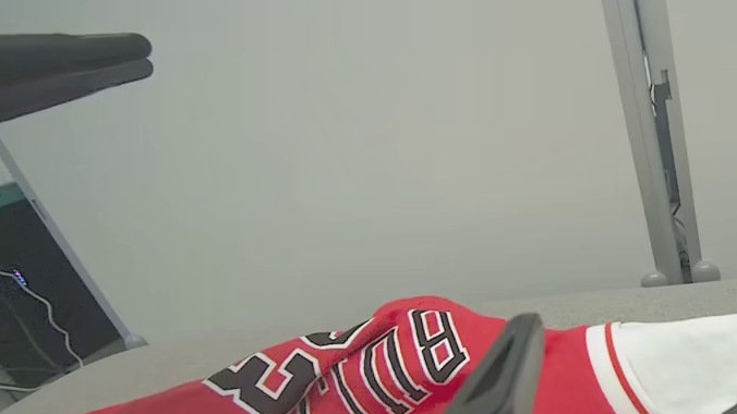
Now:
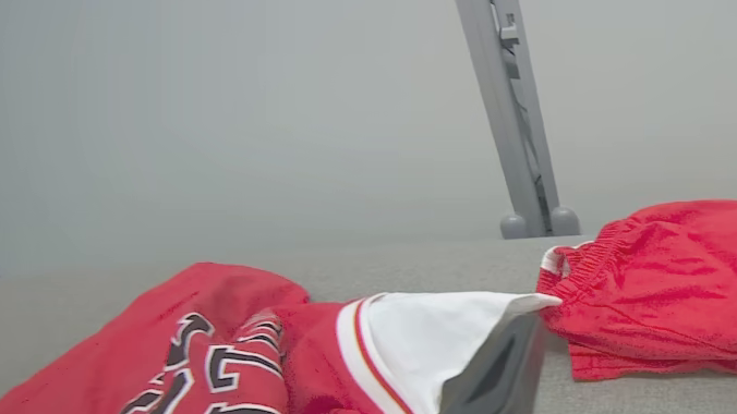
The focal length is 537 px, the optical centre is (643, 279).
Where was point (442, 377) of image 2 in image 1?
[714, 409]
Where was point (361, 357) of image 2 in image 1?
[620, 386]
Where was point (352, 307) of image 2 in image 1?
[599, 331]
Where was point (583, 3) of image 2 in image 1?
[735, 53]
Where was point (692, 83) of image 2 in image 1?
out of view
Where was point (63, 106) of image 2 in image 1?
[230, 181]
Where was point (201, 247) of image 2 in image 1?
[342, 315]
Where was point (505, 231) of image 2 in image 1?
[642, 289]
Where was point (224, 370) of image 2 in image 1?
hidden
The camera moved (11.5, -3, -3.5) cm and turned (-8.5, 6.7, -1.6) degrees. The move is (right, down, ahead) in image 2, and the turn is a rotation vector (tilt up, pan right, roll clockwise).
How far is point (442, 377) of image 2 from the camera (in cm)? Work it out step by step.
Match in image 1: (714, 409)
Lens distortion: small
Corrected for the turn = (714, 409) rotated by (8.5, -6.7, 1.6) degrees = (647, 327)
Parallax in x = 647 - 442 = 205 px
Pixels from centre = 647 - 643 = 4 px
Depth = (focal length * move right - pixels from centre * move ahead) / parallax = (537 * 11.5 - 4 * (-3.5)) / 205 = (6175.5 - (-14)) / 205 = 6189.5 / 205 = 30.2 cm
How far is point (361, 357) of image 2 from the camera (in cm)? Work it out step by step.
Match in image 1: (620, 386)
Lens distortion: small
Corrected for the turn = (620, 386) rotated by (8.5, -6.7, 1.6) degrees = (556, 304)
Parallax in x = 556 - 361 = 195 px
Pixels from centre = 556 - 643 = -87 px
Depth = (focal length * move right - pixels from centre * move ahead) / parallax = (537 * 11.5 - (-87) * (-3.5)) / 195 = (6175.5 - 304.5) / 195 = 5871 / 195 = 30.1 cm
